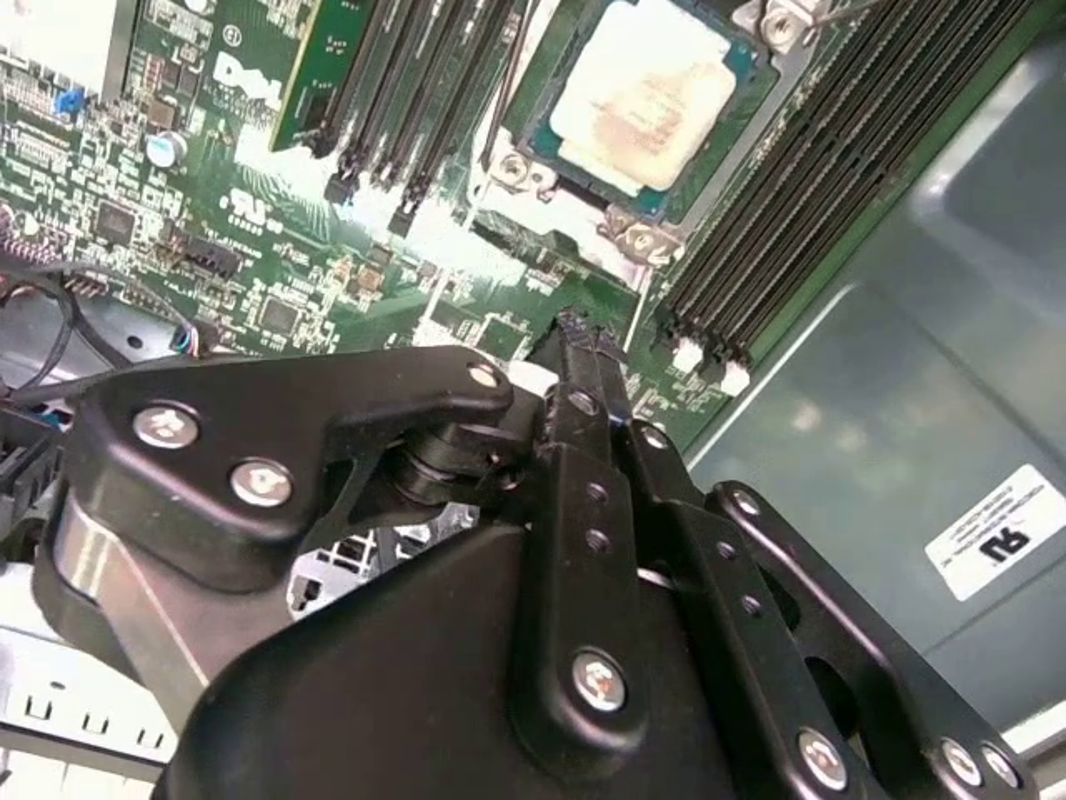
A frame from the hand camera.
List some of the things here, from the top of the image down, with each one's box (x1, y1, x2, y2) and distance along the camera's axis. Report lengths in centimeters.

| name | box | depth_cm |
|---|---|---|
| black memory slot | [375, 0, 478, 188] | 20.1 |
| black memory slot | [665, 0, 1031, 347] | 18.8 |
| black memory slot | [308, 0, 405, 158] | 19.3 |
| black memory slot | [390, 0, 513, 230] | 19.3 |
| green motherboard | [0, 0, 863, 447] | 20.8 |
| black memory slot | [340, 2, 435, 185] | 19.8 |

